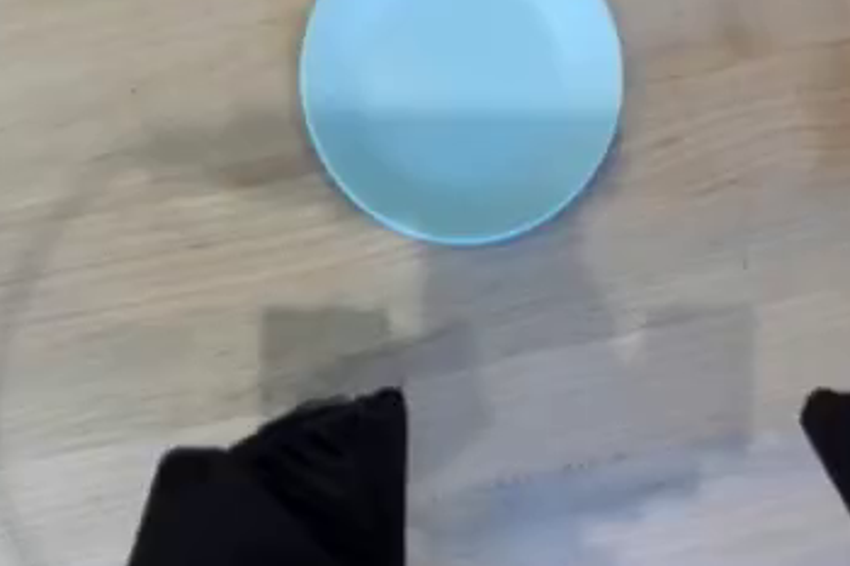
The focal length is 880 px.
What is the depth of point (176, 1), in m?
0.311
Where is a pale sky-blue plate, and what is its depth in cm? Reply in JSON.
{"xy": [465, 49], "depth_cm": 31.5}
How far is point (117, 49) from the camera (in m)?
0.312
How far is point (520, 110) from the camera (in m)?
0.319
